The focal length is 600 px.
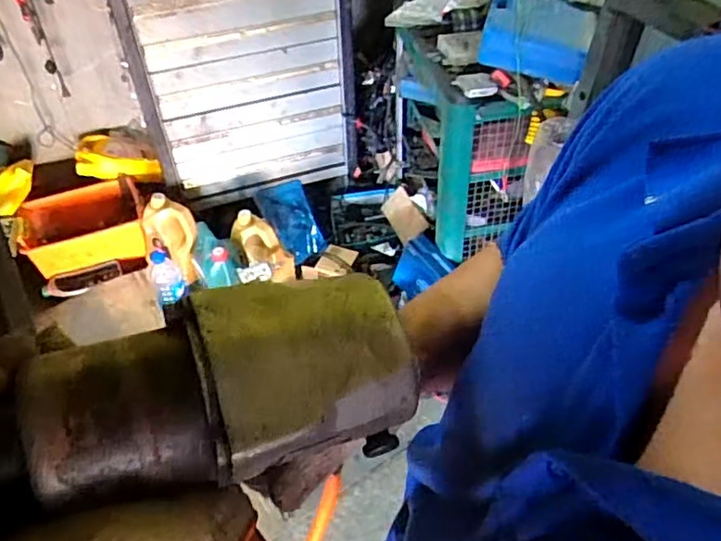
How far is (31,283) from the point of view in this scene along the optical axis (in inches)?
77.00

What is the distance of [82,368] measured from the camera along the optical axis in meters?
0.211

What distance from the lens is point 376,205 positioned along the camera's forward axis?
2.425m

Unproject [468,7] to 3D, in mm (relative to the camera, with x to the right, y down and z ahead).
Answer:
(306, -744, 1710)

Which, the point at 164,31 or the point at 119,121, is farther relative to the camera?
the point at 119,121

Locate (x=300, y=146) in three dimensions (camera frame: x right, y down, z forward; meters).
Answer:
(-0.219, -0.454, 2.215)

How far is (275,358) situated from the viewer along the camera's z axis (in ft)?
0.723

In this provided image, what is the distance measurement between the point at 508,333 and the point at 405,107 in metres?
1.980

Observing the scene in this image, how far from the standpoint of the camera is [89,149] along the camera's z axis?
220.5 centimetres

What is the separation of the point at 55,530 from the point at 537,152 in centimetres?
140.5

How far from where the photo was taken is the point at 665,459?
0.204 meters

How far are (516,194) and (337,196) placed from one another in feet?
2.779

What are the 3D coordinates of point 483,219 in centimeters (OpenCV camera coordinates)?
(36.5, -15.3, 179.4)

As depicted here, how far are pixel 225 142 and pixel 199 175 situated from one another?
0.475ft

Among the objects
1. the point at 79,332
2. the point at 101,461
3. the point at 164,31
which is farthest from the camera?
the point at 79,332

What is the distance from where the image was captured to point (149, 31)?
1720mm

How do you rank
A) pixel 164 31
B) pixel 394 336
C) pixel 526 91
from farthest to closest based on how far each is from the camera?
pixel 164 31 > pixel 526 91 > pixel 394 336

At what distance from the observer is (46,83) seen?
2.015 metres

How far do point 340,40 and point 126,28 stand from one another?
0.700 metres

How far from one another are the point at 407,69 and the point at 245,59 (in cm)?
51.7

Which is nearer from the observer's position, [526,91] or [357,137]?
[526,91]

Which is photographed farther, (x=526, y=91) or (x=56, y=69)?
(x=56, y=69)

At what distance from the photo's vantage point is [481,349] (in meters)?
0.344
